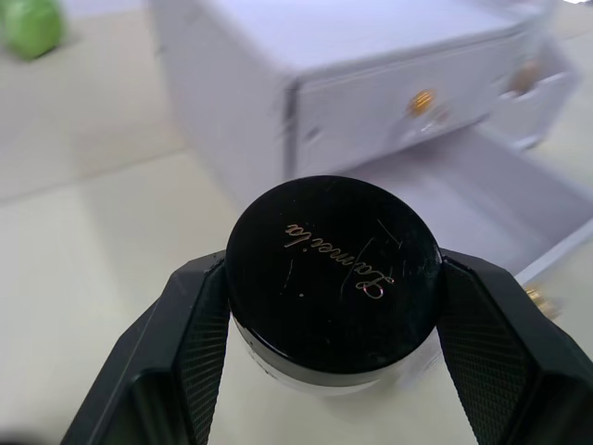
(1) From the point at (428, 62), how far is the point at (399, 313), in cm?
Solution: 14.2 cm
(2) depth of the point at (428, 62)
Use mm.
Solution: 173 mm
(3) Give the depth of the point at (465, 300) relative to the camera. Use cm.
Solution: 7.5 cm
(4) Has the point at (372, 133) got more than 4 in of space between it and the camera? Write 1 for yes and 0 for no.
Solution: 1
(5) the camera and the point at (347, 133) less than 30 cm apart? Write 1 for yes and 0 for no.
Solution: 1
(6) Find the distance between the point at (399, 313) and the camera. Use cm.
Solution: 7.6 cm
